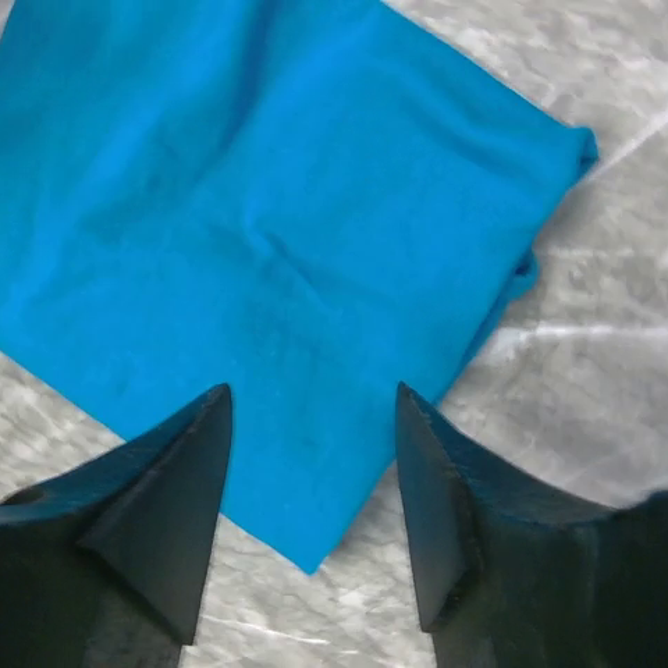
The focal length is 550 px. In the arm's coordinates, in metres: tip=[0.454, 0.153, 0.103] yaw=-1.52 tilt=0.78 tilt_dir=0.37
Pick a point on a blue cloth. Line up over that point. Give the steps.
Blue cloth: at (284, 201)
Where the gripper would land: (368, 355)
Error right in the image ≈ -0.037 m
Error up in the image ≈ 0.060 m
Image right, in the arm's axes = (cos(yaw), sin(yaw)) = (cos(-1.52), sin(-1.52)) = (0.051, -0.999)
Image up, in the arm's axes = (-sin(yaw), cos(yaw)) = (0.999, 0.051)
Move = error right × image right + error up × image up = -0.037 × (0.051, -0.999) + 0.060 × (0.999, 0.051) = (0.058, 0.040) m
New position = tip + move = (0.454, 0.153) + (0.058, 0.040) = (0.512, 0.193) m
Distance to move = √(0.058² + 0.040²) = 0.070 m
Lined up already (within 0.02 m)? 0.070 ≥ 0.02, so no
